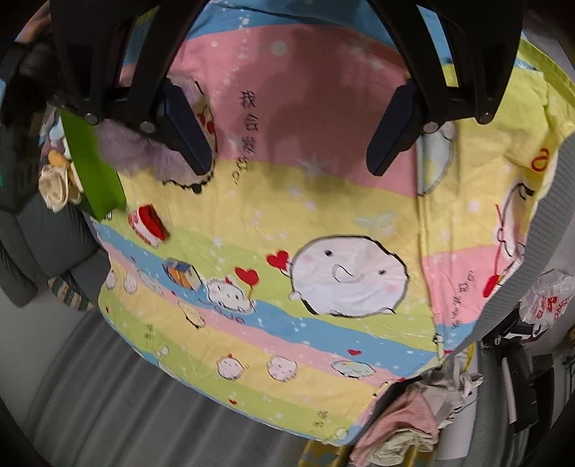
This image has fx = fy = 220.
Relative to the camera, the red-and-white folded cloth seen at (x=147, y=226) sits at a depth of 30 cm.
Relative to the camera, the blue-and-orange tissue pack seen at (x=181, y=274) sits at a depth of 36 cm.
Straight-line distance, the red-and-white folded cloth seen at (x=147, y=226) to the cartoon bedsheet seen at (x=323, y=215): 27 cm.
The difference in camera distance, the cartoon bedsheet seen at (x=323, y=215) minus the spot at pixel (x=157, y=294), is -37 cm.
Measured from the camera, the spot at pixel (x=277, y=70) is 13 cm away.
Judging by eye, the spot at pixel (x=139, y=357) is 83 cm from the camera.
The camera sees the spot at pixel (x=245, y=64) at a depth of 14 cm.
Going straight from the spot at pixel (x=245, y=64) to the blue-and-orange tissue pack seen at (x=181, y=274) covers 34 cm.
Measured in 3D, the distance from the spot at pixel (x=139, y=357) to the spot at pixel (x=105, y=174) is 106 cm.
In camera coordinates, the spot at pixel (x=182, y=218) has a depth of 29 cm.
